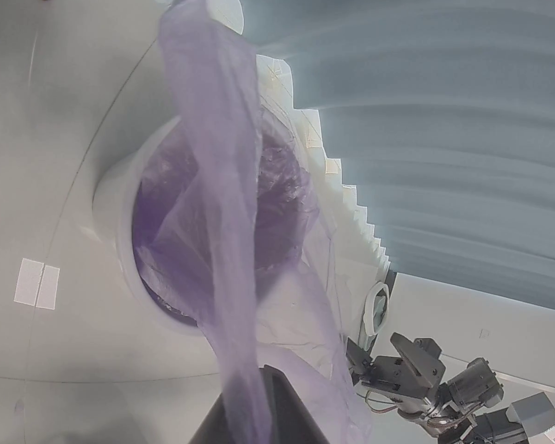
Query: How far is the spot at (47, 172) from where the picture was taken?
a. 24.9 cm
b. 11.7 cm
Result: a
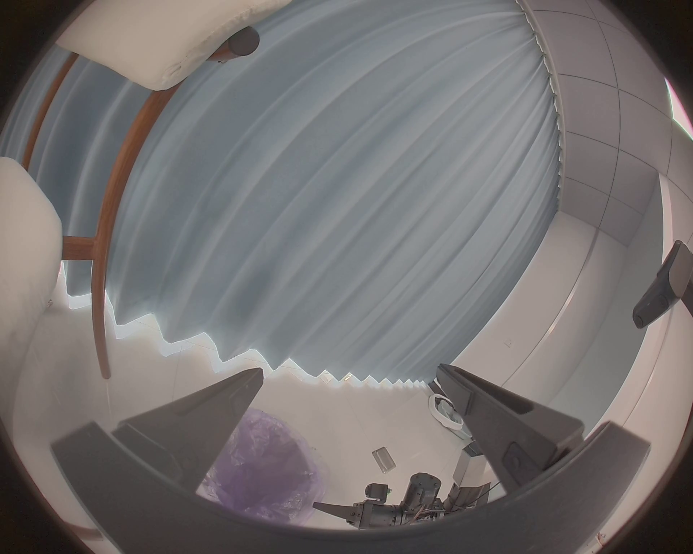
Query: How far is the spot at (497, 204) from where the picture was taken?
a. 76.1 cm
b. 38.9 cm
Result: a
